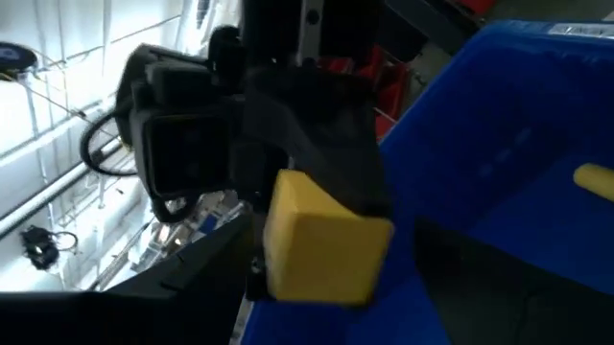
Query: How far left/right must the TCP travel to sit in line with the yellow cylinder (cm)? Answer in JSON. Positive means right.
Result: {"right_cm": 29.0}
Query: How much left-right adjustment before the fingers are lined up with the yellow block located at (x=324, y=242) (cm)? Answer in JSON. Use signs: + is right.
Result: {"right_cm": -0.5}
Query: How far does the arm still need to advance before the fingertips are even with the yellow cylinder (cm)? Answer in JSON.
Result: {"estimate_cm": 21.0}
